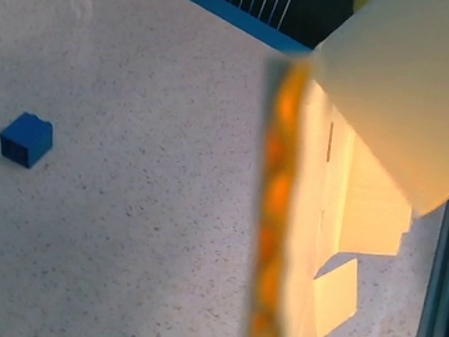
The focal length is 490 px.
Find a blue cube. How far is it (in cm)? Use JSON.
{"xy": [26, 140], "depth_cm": 46.3}
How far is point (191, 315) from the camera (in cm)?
44.5
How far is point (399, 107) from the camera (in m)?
0.078
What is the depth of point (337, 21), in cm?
75.3
